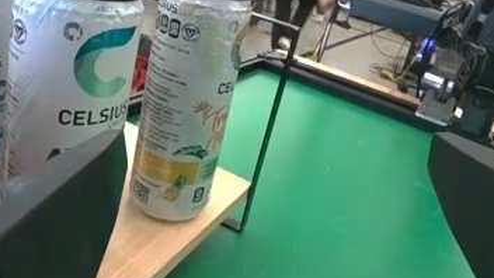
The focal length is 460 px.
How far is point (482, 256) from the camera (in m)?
0.089
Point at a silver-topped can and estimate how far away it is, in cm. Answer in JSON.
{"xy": [76, 6], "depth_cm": 18.0}
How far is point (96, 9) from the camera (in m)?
0.183
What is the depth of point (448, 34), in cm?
87.2
